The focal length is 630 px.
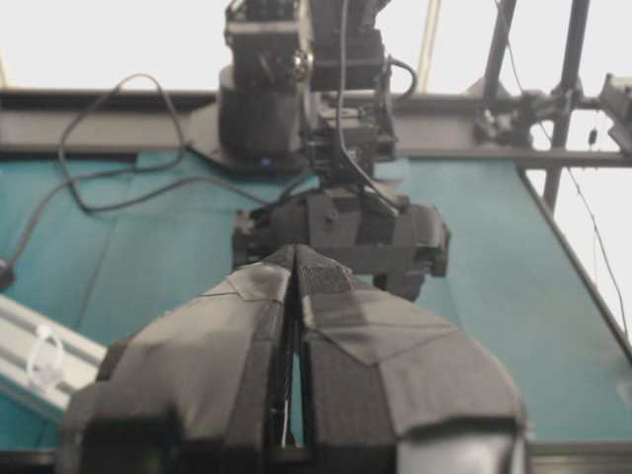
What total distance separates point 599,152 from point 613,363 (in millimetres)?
374

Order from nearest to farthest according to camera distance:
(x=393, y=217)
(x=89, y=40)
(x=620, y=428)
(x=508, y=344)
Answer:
(x=393, y=217) → (x=620, y=428) → (x=508, y=344) → (x=89, y=40)

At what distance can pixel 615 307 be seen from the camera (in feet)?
1.91

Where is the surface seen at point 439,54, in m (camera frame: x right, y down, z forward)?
(0.327, -0.431, 1.513)

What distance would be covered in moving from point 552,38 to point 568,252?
3.297ft

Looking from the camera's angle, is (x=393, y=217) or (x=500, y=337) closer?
(x=393, y=217)

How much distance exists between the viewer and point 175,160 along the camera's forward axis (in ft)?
2.48

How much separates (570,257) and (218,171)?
1.304 ft

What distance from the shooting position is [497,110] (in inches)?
35.36

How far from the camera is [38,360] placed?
0.47 m

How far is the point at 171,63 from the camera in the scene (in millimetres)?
1461

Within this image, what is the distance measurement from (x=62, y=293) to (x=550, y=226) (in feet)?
1.65

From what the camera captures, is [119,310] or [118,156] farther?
[118,156]

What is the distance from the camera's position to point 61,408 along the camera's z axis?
434 mm

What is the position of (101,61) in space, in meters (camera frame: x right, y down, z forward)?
(-0.465, -0.395, 1.441)

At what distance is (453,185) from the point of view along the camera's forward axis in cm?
73.9

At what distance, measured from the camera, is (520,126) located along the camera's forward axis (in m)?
0.85

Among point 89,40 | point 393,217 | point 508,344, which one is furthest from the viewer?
point 89,40

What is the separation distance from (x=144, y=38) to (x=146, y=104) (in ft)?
1.99

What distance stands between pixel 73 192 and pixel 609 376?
0.56 m

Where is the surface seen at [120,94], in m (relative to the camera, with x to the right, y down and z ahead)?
(-0.259, -0.198, 0.892)

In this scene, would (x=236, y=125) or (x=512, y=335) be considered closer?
(x=512, y=335)

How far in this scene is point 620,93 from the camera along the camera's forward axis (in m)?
0.86
